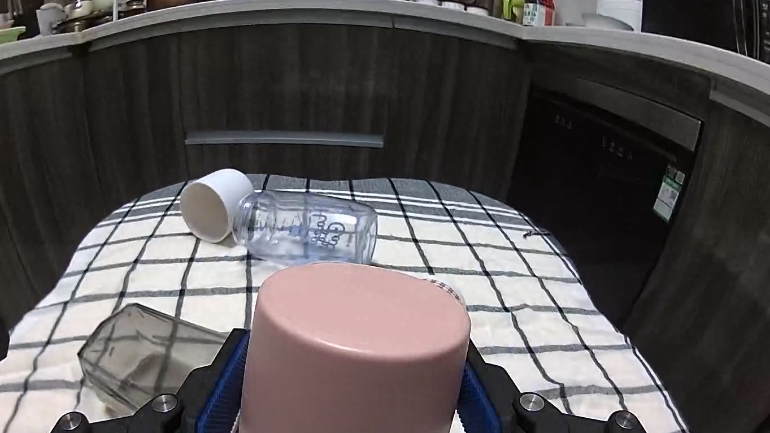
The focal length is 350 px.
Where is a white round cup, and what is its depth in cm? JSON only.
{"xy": [211, 198], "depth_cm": 32.8}
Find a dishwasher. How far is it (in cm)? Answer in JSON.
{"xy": [603, 165], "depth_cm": 55.1}
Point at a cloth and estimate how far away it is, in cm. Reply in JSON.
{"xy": [534, 320], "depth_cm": 27.3}
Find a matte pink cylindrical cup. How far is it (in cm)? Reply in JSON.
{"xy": [356, 367], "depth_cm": 6.6}
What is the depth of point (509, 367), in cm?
23.0
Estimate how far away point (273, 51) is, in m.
0.82
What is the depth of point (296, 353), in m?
0.07
